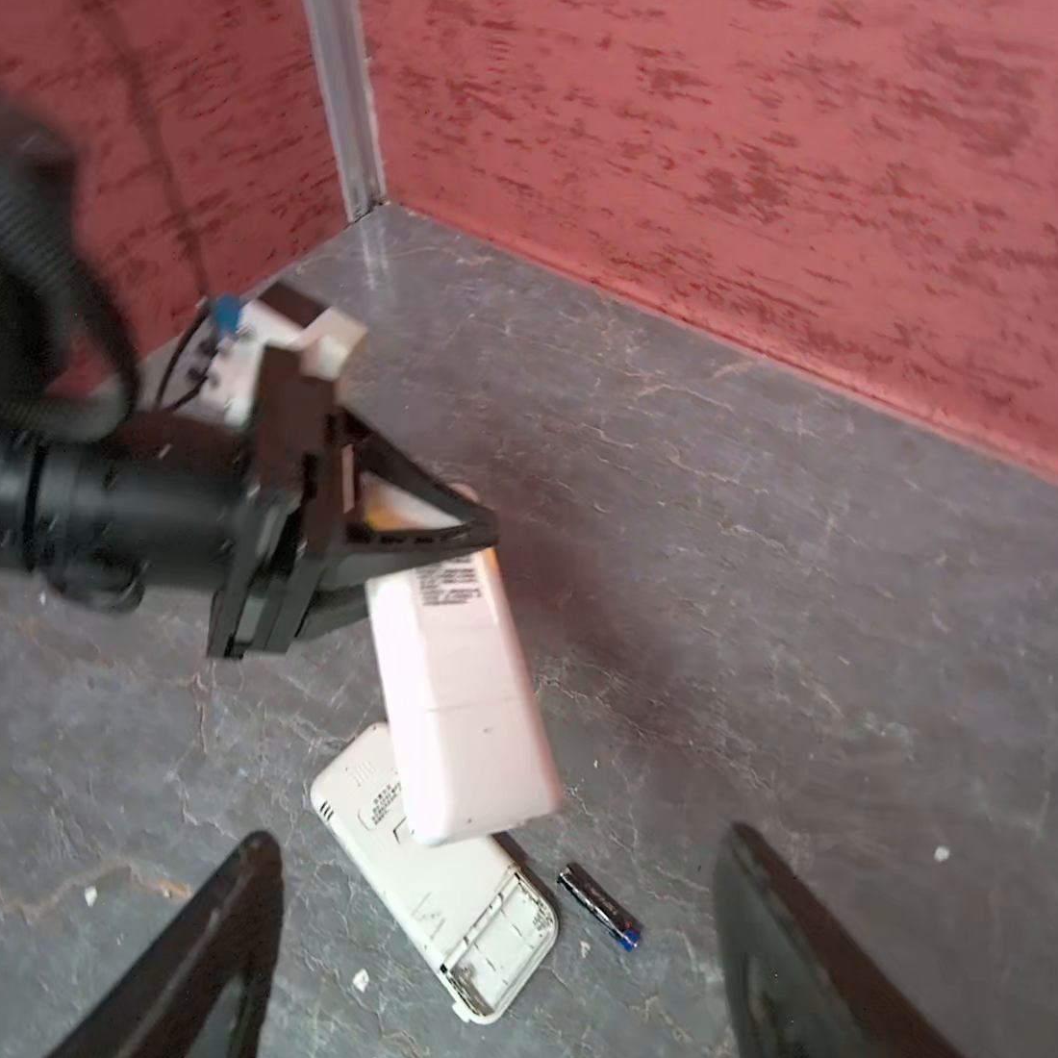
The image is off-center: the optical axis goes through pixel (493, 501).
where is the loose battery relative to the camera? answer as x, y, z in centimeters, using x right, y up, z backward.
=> (4.9, -17.8, -30.2)
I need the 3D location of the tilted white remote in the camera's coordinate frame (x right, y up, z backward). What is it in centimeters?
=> (-0.9, -6.2, -21.8)
